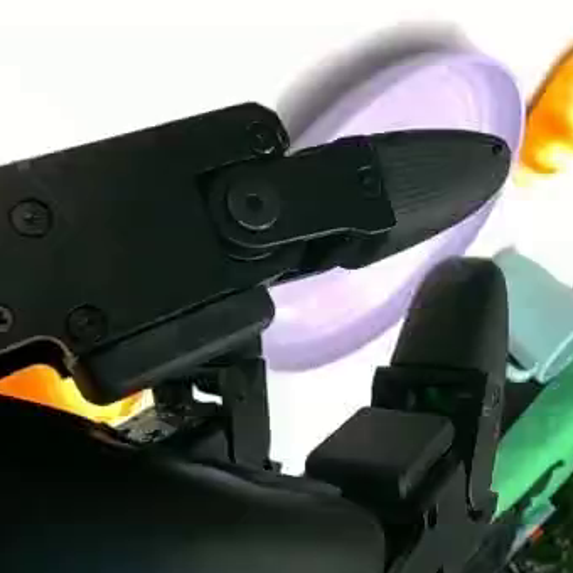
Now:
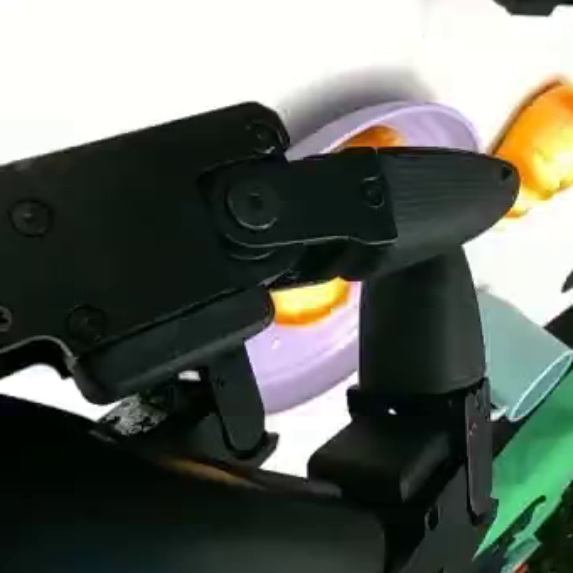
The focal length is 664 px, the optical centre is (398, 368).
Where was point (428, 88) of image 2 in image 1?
[470, 41]
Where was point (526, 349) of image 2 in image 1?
[554, 310]
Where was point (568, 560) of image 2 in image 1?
out of view
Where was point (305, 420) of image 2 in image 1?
[338, 377]
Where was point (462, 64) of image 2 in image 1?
[507, 14]
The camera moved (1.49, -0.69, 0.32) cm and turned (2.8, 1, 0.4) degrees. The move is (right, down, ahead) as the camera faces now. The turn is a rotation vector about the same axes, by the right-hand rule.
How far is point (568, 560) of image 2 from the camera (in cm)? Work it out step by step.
In image 1: out of view, so can't triangulate
Depth ≈ 431.7 cm
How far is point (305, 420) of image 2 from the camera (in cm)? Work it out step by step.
In image 1: (338, 377)
Lens distortion: small
Without the rotation = (338, 377) rotated by (-2.8, -1, -0.4) degrees = (326, 410)
Parallax in x = 326 − 305 = 21 px
Pixels from centre = 326 − 398 = -72 px
Depth = (focal length × move right − pixels from centre × move ahead) / parallax = (664 × 1.49 − (-72) × 0.32) / 21 = (989.36 − (-23.04)) / 21 = 1012.4 / 21 = 48.2 cm
